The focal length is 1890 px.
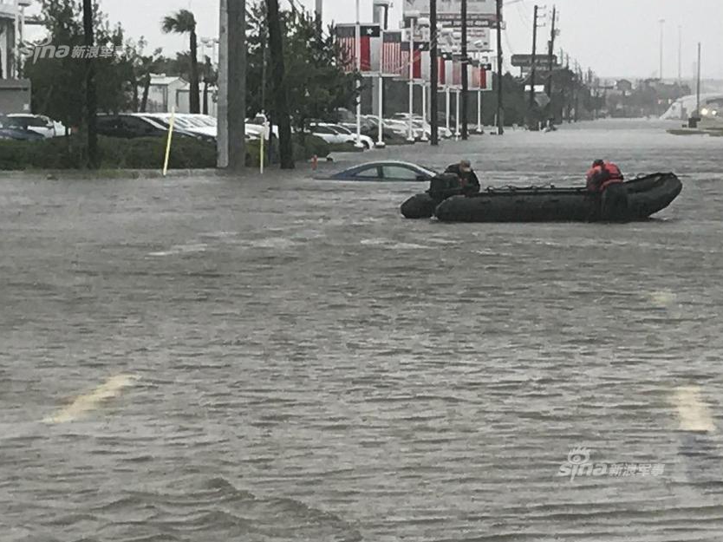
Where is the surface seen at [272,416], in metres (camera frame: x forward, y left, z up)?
(11.09, 0.52, -0.86)

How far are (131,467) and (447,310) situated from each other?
27.1 feet

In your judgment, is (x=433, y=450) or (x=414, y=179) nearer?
(x=433, y=450)

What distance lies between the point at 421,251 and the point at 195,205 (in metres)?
12.2

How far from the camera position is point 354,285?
19.9 m

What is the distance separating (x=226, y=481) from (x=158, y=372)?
402 centimetres

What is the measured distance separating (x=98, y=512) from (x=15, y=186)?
37.5 m

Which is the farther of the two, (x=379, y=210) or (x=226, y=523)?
(x=379, y=210)

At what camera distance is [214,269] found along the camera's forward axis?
2176 cm

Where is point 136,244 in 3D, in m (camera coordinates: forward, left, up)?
(25.76, 3.07, 0.37)

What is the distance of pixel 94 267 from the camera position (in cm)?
2180

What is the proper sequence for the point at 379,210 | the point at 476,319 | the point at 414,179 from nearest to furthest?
the point at 476,319 → the point at 379,210 → the point at 414,179

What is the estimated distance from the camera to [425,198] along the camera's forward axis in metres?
32.1

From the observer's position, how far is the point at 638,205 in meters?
31.4

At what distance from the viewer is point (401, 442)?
1016 centimetres

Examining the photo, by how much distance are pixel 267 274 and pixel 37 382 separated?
8853 millimetres

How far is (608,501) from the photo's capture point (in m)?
8.57

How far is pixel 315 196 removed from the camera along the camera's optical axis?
134 ft

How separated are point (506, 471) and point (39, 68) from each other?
4894cm

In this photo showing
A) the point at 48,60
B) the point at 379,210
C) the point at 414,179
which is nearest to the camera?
the point at 379,210

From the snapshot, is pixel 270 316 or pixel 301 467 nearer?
pixel 301 467

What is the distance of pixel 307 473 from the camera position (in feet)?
30.4

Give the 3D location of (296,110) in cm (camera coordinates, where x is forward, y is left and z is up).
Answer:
(6489, 222, 552)
